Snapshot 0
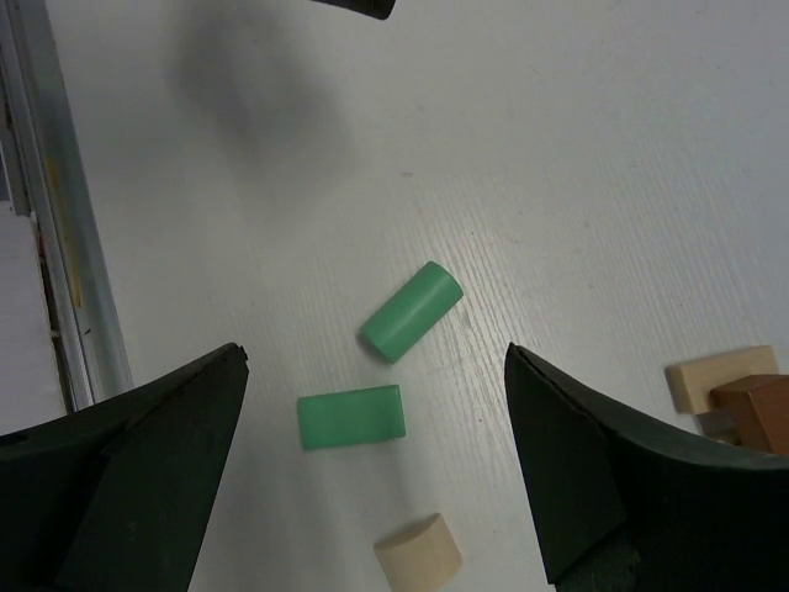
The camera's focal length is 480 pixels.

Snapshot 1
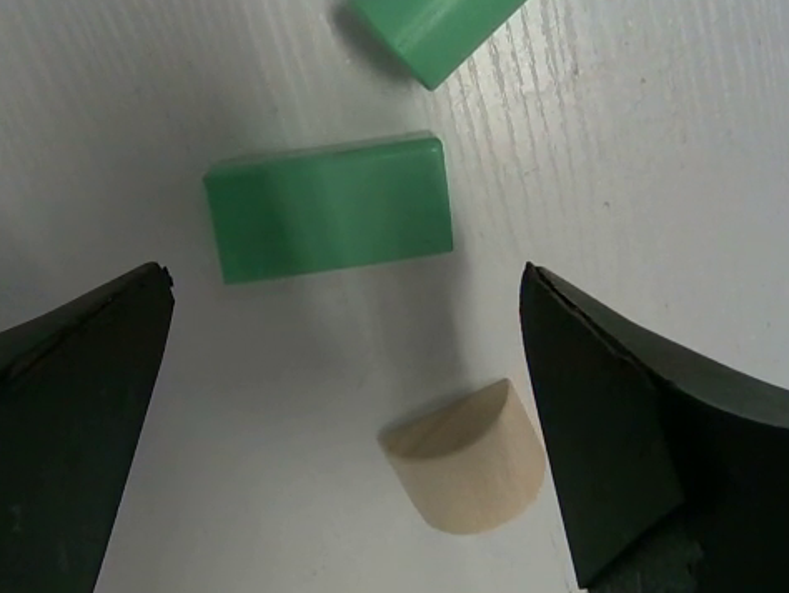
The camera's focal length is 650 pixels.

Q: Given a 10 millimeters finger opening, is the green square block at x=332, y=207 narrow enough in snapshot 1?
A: Nope
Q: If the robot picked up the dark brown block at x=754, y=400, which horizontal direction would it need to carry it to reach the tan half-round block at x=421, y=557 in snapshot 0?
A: Left
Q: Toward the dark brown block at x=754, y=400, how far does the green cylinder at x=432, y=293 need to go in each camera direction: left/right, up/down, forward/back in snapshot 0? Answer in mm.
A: Right 170 millimeters; down 57 millimeters; back 26 millimeters
